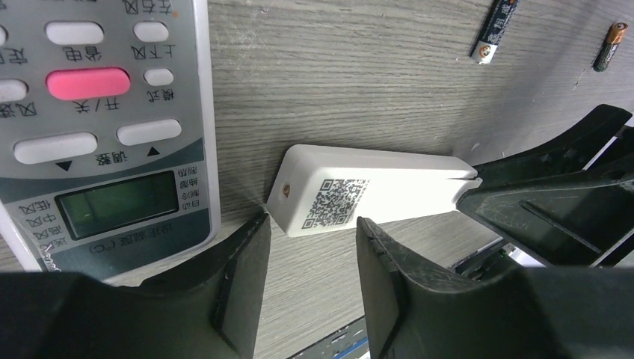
**Camera-to-spot at pixel (104, 226) range? No need to be exact.**
3 inches from the camera.

**nearer the camera? the spot at pixel (294, 259) or the spot at pixel (214, 278)**
The spot at pixel (214, 278) is closer to the camera.

**Quick check: how far is the spot at pixel (294, 259) from the spot at pixel (572, 66)? No need to be exact.**
approx 11 inches

**How far away from the viewer does the spot at pixel (357, 287) sit? No need to be exact.**
Roughly 11 inches.

**Find the depth of the spot at pixel (592, 232). No need to be exact.**
Roughly 7 inches from the viewpoint.

**Distance of the spot at pixel (572, 66) from camera < 4.9 inches? Write 1 for yes and 0 for no.**
0

**Guess how far the spot at pixel (456, 216) is from the lens. No need to be exact.**
About 12 inches from the camera.

